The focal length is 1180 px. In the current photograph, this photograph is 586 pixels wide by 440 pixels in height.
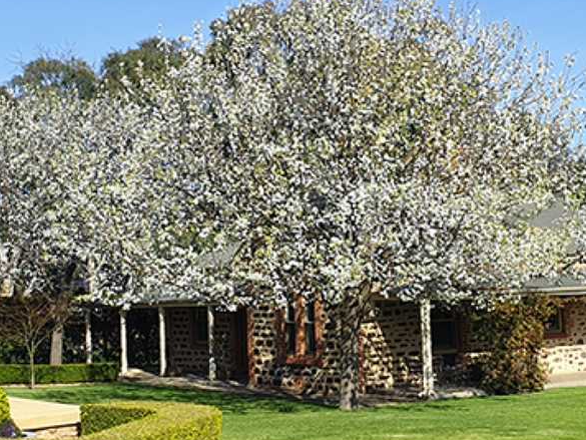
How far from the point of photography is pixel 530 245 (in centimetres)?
2137

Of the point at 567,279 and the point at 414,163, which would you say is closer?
the point at 414,163

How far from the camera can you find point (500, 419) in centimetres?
2076

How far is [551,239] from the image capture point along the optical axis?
22.2m

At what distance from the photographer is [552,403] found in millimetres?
23373

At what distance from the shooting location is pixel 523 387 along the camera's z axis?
85.3 ft

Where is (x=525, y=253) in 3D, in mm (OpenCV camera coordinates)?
(4207, 599, 21317)

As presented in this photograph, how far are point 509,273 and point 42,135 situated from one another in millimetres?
16934

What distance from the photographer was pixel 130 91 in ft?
81.9

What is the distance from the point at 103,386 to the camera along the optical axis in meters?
30.2

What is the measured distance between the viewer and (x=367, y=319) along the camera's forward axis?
24800 millimetres

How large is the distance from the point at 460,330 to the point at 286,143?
858cm

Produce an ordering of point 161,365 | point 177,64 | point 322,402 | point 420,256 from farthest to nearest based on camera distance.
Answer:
point 177,64 → point 161,365 → point 322,402 → point 420,256

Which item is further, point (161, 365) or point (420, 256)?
point (161, 365)

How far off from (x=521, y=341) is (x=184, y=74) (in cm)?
940

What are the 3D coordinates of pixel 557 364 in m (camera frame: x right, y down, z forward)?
(6.52, 3.56, 29.06)

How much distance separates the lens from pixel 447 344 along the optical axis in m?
27.6

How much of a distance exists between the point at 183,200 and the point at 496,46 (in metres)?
7.21

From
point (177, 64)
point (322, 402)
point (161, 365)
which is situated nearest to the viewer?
point (322, 402)

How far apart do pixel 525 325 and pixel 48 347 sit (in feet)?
49.0

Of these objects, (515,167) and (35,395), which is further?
(35,395)

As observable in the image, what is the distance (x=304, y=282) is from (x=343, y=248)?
1.26m

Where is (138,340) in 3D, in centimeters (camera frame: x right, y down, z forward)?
(-450, 351, 3481)
